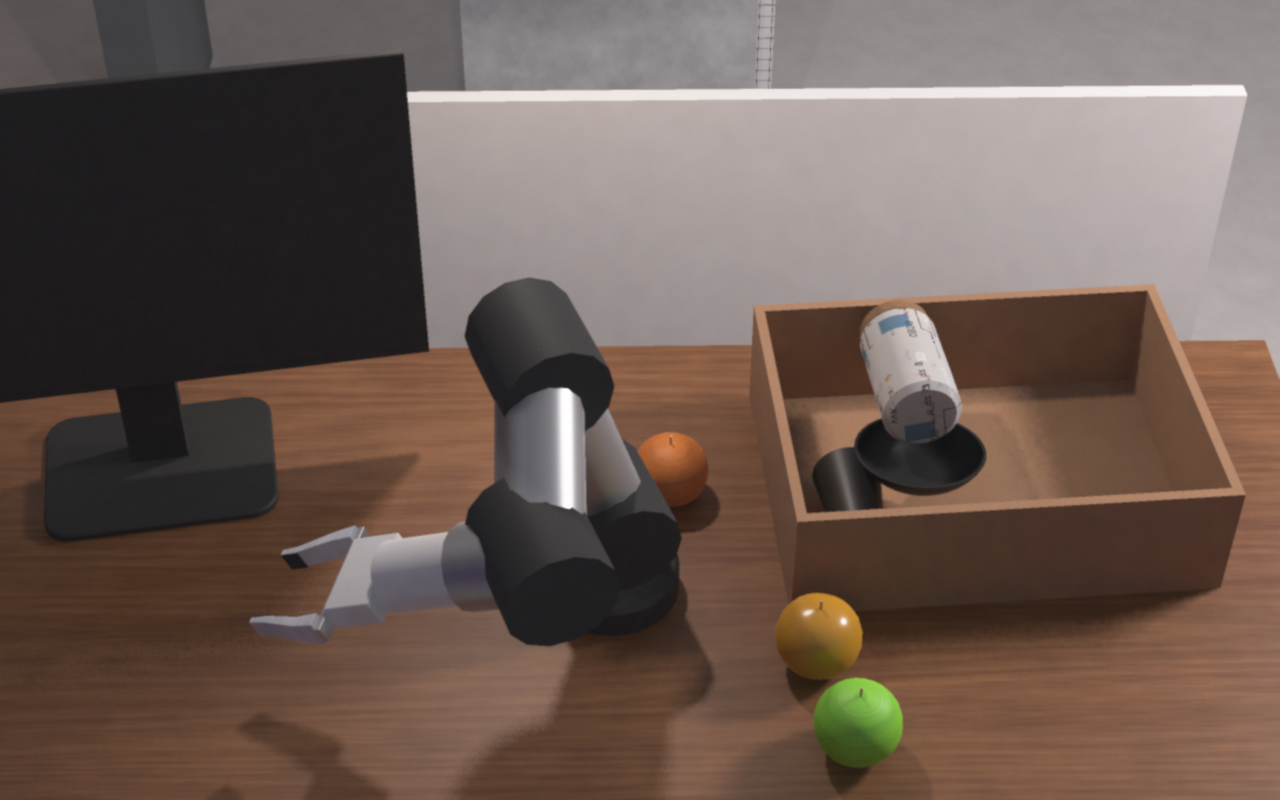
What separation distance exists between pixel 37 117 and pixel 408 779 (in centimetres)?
63.8

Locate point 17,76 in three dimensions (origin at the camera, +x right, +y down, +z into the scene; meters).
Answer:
(-1.186, -0.616, 3.972)

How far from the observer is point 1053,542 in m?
1.863

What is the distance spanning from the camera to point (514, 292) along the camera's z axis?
1.702m

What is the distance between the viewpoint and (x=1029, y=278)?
244.3cm

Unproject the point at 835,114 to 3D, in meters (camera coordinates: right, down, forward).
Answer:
(0.214, -0.313, 2.286)

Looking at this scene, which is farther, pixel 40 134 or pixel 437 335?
pixel 437 335

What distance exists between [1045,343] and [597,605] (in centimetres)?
68.0

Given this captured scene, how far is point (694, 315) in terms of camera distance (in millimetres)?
2472

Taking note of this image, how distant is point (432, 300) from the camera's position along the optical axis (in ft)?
8.038

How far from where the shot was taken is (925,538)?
184.6cm

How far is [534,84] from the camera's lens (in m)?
3.488

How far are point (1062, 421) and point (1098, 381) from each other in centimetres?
7.6

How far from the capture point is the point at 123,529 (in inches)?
77.39

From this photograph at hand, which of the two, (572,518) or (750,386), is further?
(750,386)

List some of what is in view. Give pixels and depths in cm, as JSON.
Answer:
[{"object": "monitor", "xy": [198, 269], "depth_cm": 188.3}, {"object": "jar", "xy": [909, 372], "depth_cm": 192.5}]

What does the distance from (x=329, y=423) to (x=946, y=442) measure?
2.009 ft

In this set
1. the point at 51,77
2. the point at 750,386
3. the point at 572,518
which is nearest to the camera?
the point at 572,518
